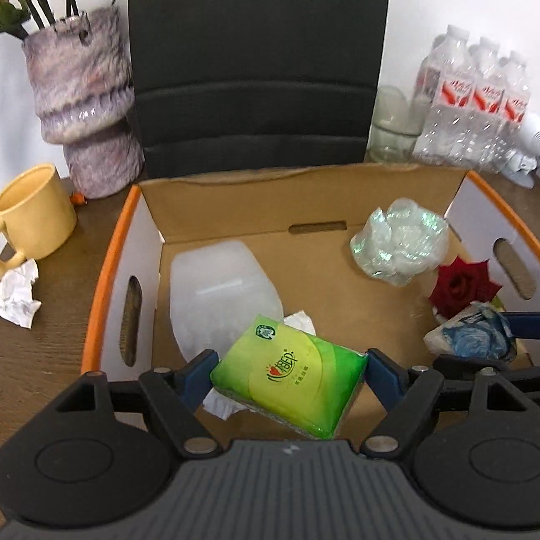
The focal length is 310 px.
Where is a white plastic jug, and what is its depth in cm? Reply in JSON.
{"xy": [219, 286], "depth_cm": 18.0}
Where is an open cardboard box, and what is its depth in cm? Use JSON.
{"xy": [227, 207], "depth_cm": 26.0}
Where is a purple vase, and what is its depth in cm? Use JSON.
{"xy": [82, 104], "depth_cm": 23.6}
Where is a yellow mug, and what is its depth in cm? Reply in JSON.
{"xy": [31, 216], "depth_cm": 23.3}
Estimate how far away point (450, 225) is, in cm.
31.7
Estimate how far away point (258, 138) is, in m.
0.311
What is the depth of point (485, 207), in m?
0.261
